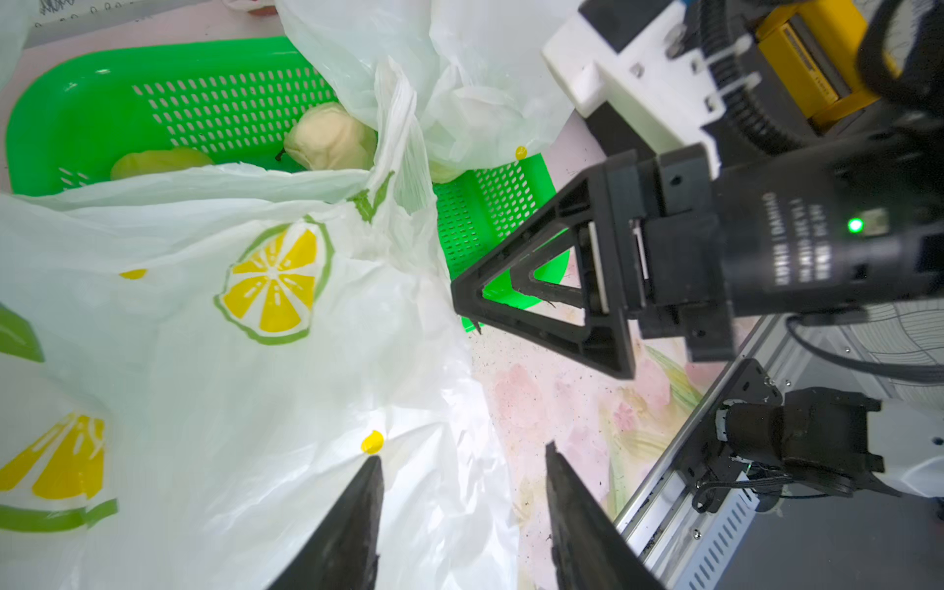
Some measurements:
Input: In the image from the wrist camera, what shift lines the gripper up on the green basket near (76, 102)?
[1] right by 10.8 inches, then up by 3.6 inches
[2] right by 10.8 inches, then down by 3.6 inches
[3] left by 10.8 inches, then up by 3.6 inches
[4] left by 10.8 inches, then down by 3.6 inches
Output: [3] left by 10.8 inches, then up by 3.6 inches
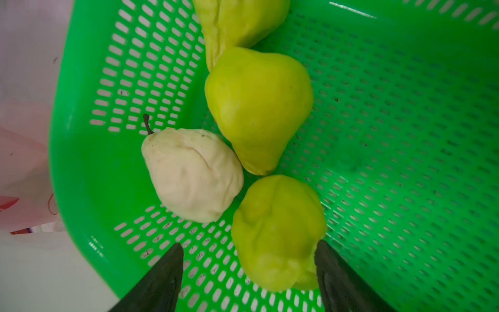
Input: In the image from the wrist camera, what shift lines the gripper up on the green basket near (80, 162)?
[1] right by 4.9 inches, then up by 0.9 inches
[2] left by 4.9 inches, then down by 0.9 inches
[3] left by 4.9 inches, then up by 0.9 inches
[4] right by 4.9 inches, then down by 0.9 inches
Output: [3] left by 4.9 inches, then up by 0.9 inches
